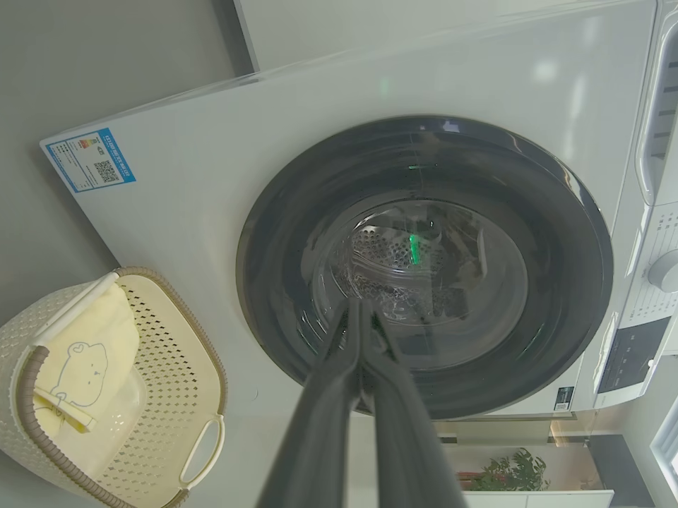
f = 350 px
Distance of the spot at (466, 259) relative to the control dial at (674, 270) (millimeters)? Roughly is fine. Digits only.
254
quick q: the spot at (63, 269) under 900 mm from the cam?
Yes
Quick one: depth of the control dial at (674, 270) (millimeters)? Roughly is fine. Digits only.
399
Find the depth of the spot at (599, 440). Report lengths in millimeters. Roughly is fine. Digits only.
3003
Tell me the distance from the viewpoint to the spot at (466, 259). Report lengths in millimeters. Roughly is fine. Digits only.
453
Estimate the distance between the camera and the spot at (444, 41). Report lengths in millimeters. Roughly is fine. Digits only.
320
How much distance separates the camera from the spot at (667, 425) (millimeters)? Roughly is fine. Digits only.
2361
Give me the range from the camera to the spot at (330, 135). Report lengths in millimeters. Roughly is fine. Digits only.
369
